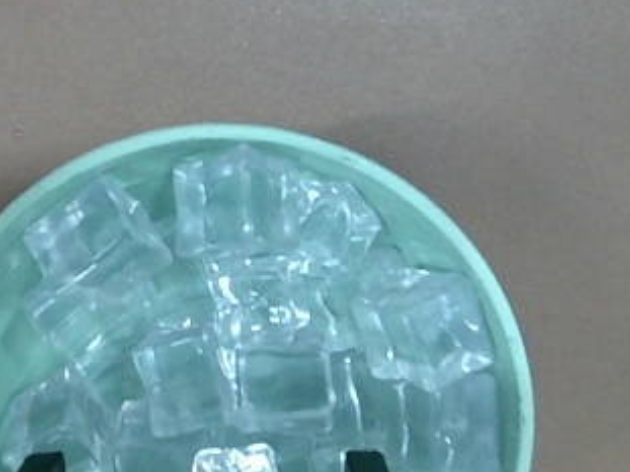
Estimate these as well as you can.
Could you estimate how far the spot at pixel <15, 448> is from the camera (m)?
0.184 metres
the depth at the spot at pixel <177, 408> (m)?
0.188 metres
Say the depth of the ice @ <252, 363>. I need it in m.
0.188 metres
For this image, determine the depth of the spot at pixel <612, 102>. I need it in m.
0.218 metres
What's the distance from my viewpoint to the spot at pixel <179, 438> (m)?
0.189 metres
